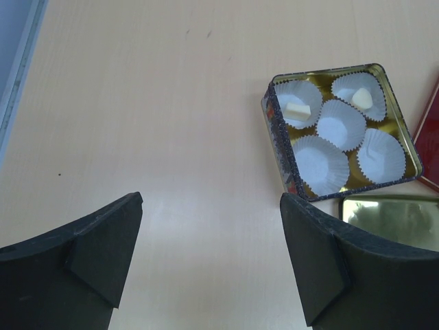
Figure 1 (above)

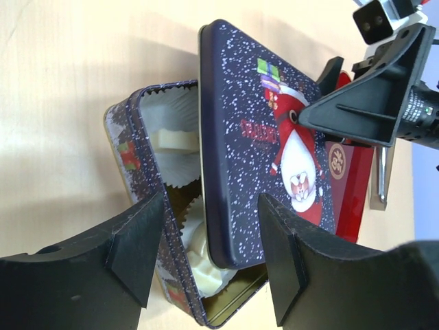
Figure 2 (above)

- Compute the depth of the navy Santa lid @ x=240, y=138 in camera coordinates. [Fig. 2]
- 7.0 inches
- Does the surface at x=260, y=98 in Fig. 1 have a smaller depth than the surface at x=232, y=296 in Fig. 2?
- No
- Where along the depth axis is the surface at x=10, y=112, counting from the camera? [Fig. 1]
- 14.3 inches
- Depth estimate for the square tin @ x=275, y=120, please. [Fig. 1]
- 14.0 inches
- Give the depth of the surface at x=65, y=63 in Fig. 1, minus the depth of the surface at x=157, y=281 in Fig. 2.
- 6.8 inches
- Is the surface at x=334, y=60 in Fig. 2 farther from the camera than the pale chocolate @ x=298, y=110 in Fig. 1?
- No
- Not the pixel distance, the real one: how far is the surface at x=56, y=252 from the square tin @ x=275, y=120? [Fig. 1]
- 12.5 inches
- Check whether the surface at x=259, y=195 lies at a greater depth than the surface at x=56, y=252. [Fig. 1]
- Yes
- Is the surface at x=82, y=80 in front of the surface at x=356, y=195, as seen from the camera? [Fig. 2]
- Yes
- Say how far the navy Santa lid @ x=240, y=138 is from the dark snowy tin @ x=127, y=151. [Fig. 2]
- 2.9 inches
